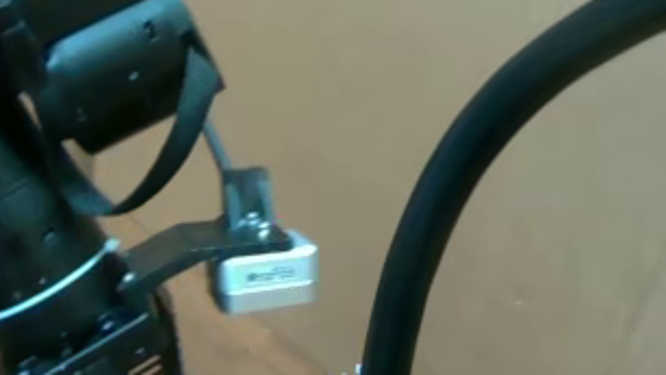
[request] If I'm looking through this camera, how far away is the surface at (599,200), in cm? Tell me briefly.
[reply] The depth of the surface at (599,200) is 56 centimetres.
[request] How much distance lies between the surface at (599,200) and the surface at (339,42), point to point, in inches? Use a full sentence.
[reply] The vector from the surface at (599,200) to the surface at (339,42) has a length of 12 inches.
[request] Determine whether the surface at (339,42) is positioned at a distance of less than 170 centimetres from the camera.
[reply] yes
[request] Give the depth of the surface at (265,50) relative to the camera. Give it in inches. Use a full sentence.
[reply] Measured from the camera, the surface at (265,50) is 32 inches away.
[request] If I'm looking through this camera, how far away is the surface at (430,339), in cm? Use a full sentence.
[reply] Seen from the camera, the surface at (430,339) lies at a depth of 72 centimetres.
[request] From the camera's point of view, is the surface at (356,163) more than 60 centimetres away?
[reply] yes
